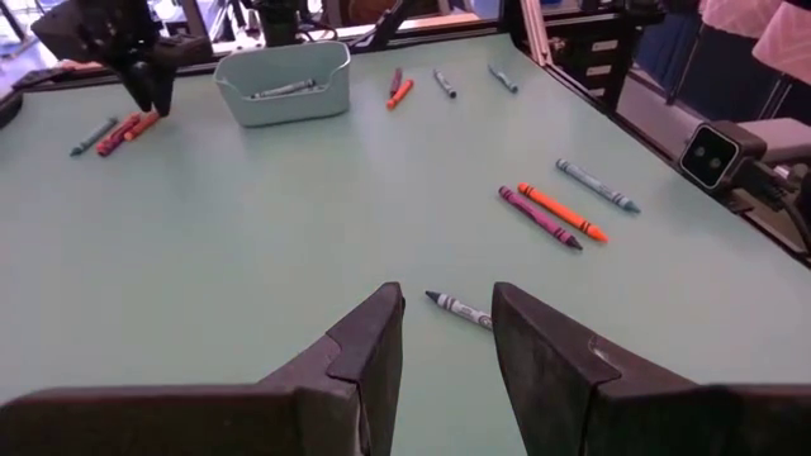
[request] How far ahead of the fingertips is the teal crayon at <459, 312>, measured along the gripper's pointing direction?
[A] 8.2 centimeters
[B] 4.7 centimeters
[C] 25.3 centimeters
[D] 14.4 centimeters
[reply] D
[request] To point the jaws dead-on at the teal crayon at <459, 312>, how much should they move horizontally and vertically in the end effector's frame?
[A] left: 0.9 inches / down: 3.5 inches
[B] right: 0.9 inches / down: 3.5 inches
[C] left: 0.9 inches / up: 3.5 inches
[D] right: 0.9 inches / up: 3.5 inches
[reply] B
